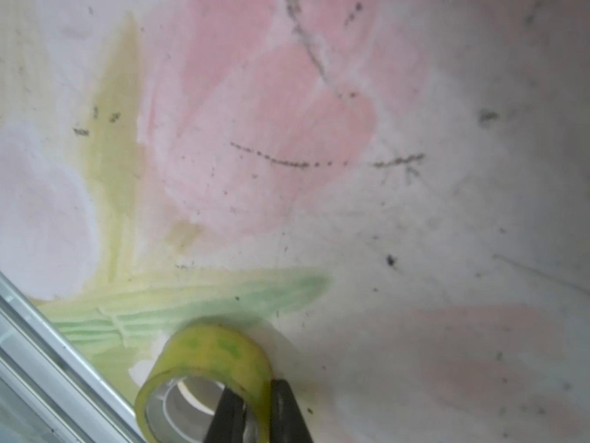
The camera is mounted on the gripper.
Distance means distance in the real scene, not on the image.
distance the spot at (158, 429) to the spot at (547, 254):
12.0 cm
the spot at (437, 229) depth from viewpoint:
7.7 cm
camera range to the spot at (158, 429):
9.2 cm
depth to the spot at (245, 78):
7.3 cm
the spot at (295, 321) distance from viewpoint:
9.0 cm
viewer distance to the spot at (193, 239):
8.8 cm
